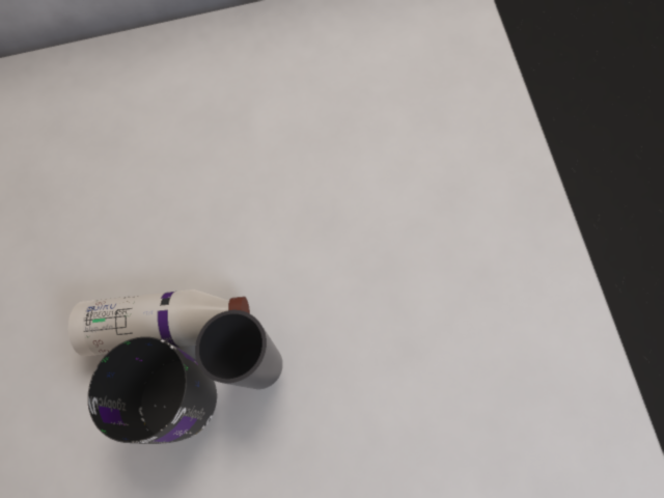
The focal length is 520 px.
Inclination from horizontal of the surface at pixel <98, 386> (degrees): 90
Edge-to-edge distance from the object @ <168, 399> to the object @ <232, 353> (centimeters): 1.3
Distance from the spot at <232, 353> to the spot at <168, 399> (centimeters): 8.2
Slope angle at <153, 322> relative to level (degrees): 19
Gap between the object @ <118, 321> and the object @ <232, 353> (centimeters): 0.9
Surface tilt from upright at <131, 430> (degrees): 3
